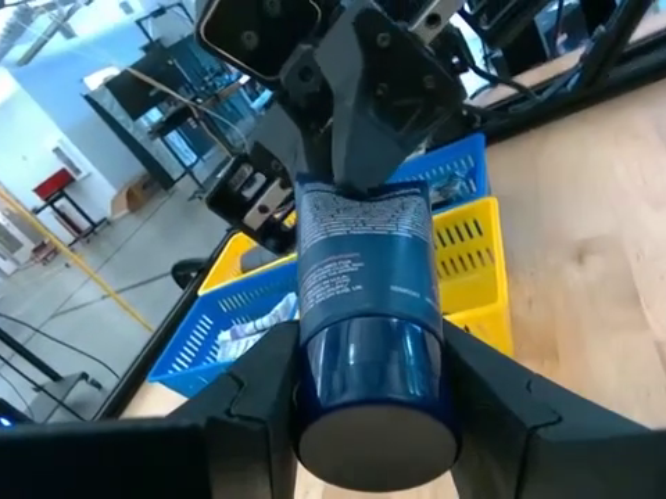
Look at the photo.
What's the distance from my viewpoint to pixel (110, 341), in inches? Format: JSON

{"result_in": 127.5}

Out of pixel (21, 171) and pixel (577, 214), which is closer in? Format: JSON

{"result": "pixel (577, 214)"}

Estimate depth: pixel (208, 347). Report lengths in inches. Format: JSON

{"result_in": 17.3}

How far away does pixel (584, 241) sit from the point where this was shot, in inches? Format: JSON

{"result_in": 12.3}

